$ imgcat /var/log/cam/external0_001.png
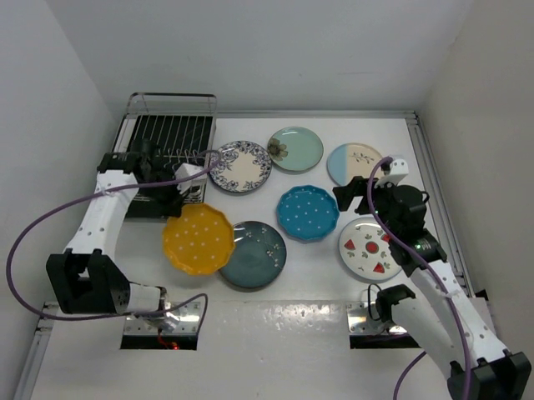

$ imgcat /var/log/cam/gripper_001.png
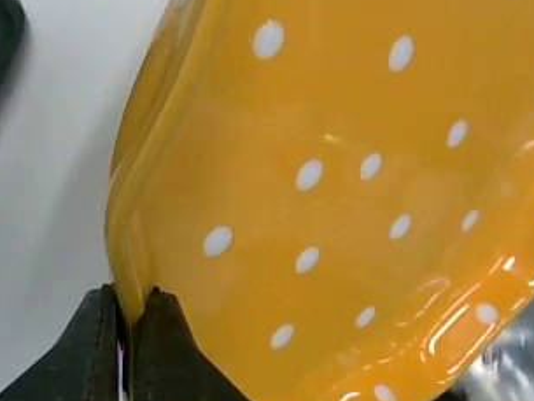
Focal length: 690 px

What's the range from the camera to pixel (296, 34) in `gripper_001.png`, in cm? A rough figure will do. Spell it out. fifteen centimetres
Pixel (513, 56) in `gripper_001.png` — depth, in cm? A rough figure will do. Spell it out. twenty centimetres
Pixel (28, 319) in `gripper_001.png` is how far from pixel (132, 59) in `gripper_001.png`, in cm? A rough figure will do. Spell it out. thirteen centimetres
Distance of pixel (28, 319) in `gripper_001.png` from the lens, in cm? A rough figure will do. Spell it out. thirty-one centimetres
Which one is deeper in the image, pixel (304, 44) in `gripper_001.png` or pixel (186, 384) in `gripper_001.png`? pixel (304, 44) in `gripper_001.png`
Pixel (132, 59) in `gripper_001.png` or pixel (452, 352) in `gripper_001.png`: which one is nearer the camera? pixel (452, 352) in `gripper_001.png`
